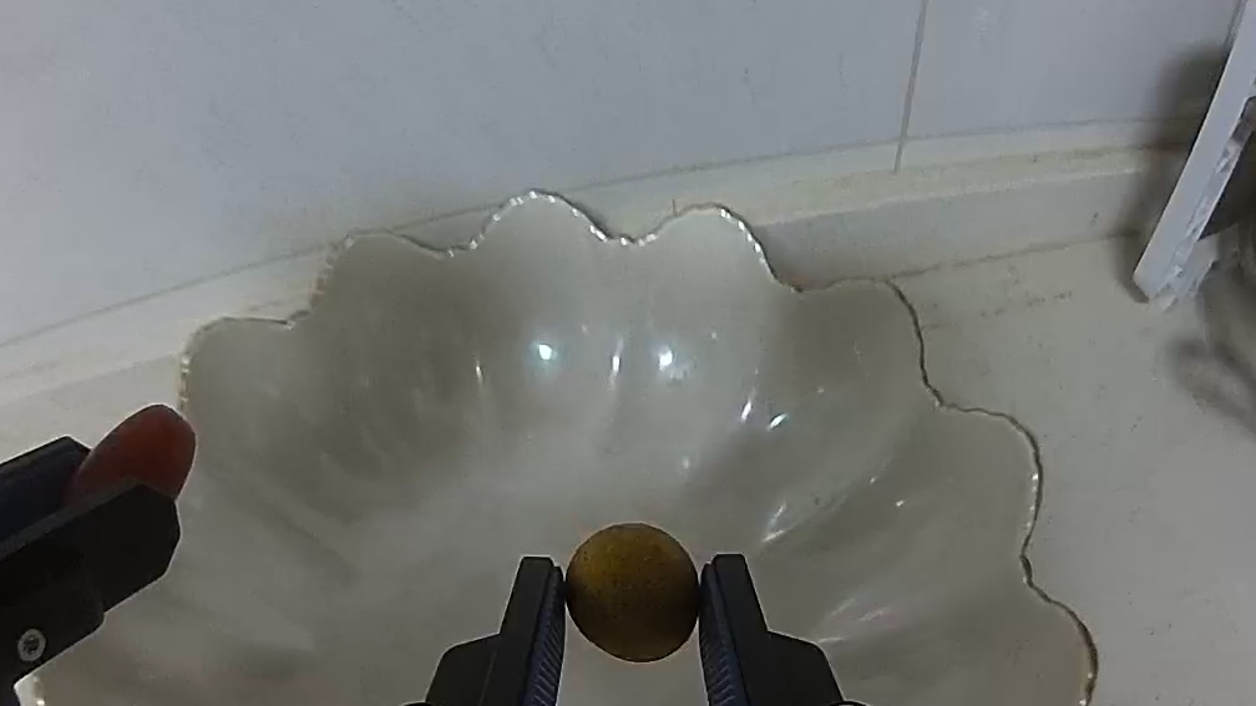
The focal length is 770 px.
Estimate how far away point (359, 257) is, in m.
0.253
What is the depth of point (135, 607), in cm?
19.6
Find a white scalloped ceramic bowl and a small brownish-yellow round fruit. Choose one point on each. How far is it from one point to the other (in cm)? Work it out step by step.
White scalloped ceramic bowl: at (477, 406), depth ≈ 26.9 cm
Small brownish-yellow round fruit: at (629, 580), depth ≈ 11.7 cm
Difference in the image plane ≈ 5.8 cm
Depth difference = 26.9 − 11.7 = 15.2 cm
Straight-line distance = √(difference in the image plane² + depth difference²) = √(5.8² + 15.2²) = 16.3 cm
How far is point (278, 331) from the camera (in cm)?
24.3
